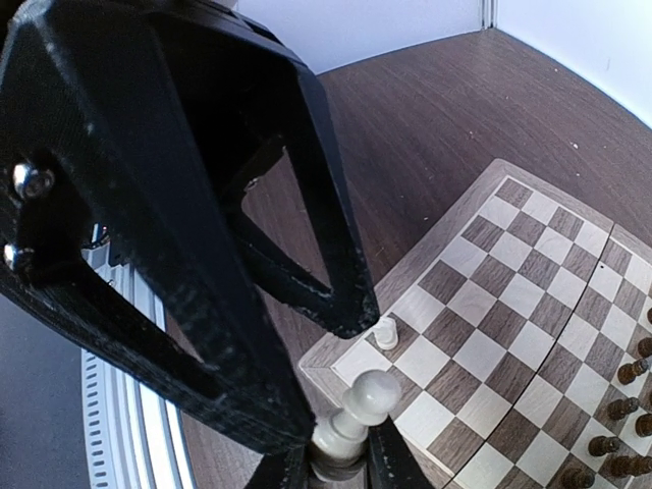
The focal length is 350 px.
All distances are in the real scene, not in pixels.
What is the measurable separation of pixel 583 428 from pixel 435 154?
1.052 ft

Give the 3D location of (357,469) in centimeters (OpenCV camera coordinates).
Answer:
(0.7, 5.9, 7.7)

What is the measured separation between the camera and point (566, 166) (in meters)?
0.337

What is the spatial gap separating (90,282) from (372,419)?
0.225 ft

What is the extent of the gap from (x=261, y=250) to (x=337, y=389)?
0.169m

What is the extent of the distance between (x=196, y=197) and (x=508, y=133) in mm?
438

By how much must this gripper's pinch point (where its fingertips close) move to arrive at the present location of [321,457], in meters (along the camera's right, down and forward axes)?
(-0.004, -0.001, -0.018)

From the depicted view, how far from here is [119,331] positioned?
5.6 centimetres

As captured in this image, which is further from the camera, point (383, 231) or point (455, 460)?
point (383, 231)

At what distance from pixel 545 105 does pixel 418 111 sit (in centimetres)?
19.5

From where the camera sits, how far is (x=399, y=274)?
0.918 ft

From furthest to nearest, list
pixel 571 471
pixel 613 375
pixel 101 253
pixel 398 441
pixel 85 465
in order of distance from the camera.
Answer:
pixel 101 253
pixel 85 465
pixel 613 375
pixel 571 471
pixel 398 441

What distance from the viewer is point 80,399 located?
0.932 ft

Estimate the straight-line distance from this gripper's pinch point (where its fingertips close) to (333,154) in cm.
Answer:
7.8

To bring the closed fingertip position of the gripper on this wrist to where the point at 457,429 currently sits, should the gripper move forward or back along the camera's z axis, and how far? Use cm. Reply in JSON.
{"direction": "forward", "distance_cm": 10.8}

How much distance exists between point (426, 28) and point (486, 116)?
1.034 ft

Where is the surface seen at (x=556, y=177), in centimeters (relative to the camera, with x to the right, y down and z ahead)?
(25.6, -7.3, 33.1)

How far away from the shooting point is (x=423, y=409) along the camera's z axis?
21.4 cm

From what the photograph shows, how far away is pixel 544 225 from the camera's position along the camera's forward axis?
274 mm

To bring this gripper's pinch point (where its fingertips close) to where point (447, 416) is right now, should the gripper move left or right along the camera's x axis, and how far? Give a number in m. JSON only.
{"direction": "right", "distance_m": 0.078}

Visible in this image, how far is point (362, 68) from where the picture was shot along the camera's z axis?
0.540 m

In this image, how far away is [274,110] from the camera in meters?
0.090

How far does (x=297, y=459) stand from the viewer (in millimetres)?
68

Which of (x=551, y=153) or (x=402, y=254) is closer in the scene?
(x=402, y=254)

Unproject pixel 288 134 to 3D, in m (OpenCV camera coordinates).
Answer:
(-0.011, -0.029, 0.090)

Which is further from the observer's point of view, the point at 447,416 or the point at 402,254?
the point at 402,254

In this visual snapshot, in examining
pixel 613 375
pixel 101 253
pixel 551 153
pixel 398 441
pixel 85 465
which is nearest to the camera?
pixel 398 441
